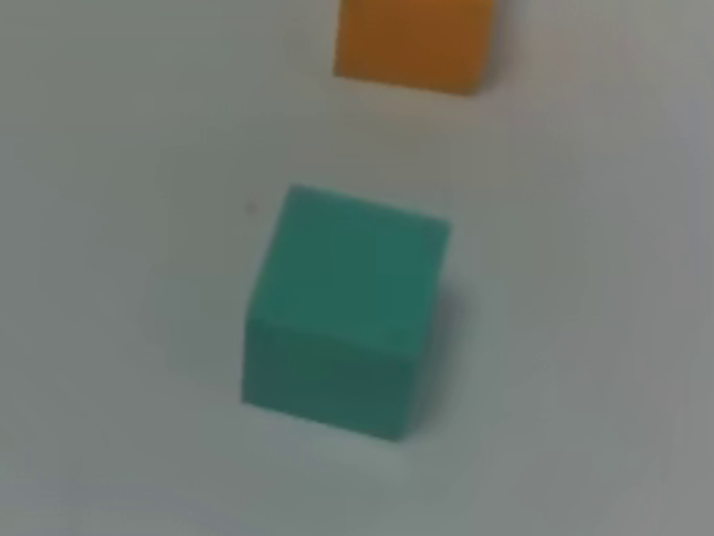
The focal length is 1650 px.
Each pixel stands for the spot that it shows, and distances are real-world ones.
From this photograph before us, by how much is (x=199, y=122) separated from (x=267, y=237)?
45 mm

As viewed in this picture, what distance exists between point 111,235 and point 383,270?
0.086m

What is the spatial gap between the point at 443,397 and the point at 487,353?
1.8 cm

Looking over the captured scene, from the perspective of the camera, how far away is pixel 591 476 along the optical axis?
1.322 ft

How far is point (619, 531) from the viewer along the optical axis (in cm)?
39.5

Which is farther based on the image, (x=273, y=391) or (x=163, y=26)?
(x=163, y=26)

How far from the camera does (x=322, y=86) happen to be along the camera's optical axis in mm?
472

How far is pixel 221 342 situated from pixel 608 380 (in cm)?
9.6

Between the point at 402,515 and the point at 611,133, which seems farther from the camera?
the point at 611,133

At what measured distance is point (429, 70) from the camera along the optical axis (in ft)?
1.530

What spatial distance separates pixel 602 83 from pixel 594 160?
0.096ft

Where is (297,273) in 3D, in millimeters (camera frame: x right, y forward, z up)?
(-14, 386, -1)

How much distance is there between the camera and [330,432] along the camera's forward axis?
1.325 feet

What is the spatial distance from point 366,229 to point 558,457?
0.072 meters

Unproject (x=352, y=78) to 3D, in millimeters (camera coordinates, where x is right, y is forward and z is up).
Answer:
(-1, 474, 54)

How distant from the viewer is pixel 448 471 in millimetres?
401

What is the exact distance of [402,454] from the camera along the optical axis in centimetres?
40.2

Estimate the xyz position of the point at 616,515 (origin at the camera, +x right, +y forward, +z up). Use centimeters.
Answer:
(5.9, 39.7, -5.7)

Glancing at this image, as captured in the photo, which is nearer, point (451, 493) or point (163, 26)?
point (451, 493)

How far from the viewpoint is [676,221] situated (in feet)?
1.482

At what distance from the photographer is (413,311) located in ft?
1.254
